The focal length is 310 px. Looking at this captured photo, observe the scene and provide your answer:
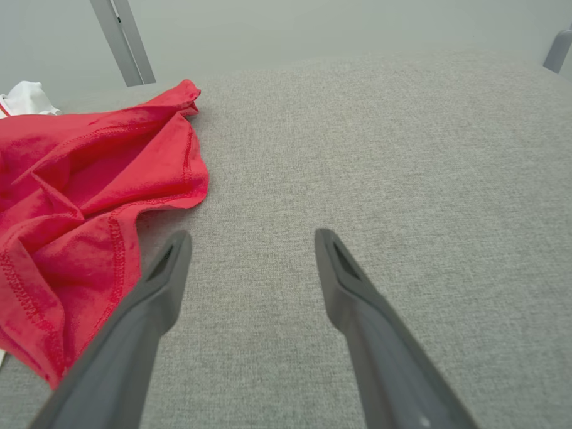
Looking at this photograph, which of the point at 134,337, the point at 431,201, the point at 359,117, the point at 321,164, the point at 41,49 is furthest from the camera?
the point at 41,49

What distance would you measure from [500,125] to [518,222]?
0.106m

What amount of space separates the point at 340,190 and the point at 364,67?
21.5 cm

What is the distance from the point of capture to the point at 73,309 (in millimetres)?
158

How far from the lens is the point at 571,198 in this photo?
8.14 inches

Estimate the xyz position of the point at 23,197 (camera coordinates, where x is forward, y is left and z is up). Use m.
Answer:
(0.200, 0.192, 0.013)

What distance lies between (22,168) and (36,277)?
0.432 feet

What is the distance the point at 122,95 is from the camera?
367 millimetres

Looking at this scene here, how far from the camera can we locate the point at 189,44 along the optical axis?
0.665 m

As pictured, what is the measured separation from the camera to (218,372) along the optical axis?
0.145 m

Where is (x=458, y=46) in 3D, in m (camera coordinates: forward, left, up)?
(0.406, -0.210, 0.207)

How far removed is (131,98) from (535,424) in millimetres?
424

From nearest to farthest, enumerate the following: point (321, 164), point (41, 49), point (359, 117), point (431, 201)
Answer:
1. point (431, 201)
2. point (321, 164)
3. point (359, 117)
4. point (41, 49)

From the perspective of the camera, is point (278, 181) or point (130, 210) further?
point (278, 181)

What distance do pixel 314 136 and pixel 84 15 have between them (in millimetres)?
666

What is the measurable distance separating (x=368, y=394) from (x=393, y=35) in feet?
2.652

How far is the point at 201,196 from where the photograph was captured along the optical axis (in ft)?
0.693

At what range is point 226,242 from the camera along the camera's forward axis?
189 mm

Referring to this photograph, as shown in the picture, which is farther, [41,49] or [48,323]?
[41,49]

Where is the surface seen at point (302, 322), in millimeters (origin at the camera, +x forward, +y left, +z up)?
(158, -8, -54)

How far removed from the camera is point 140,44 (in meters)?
0.650

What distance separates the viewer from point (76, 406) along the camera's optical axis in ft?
0.163
